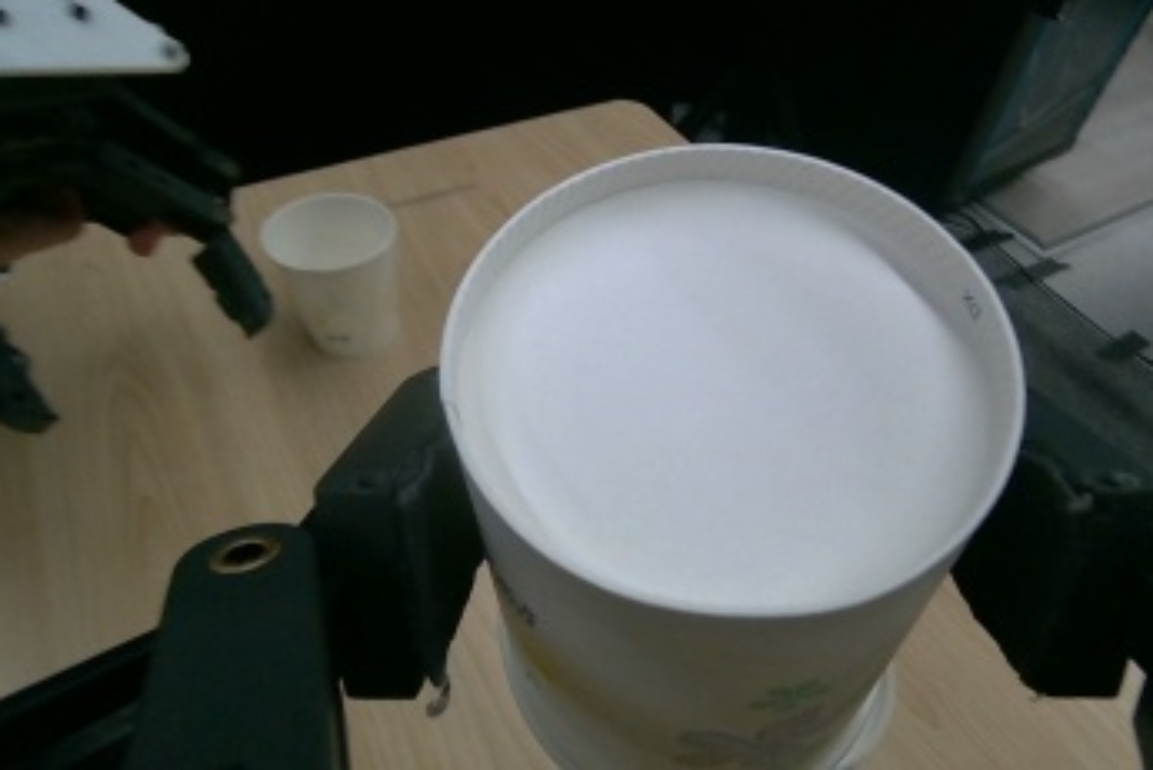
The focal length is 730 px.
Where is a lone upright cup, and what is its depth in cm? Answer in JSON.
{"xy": [334, 271], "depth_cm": 39.5}
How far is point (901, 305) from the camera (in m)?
0.082
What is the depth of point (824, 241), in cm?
8.7
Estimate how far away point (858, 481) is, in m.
0.071
